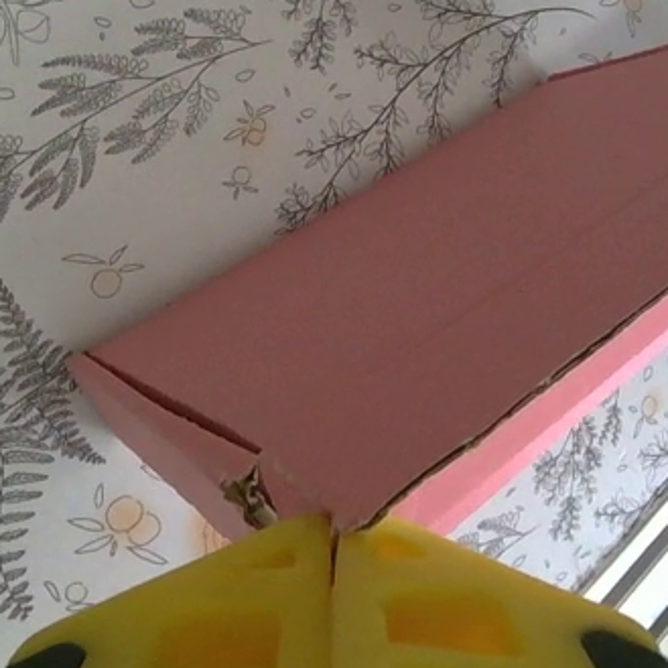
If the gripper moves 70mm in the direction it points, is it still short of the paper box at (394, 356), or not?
no
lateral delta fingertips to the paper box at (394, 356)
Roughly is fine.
0.01m to the right
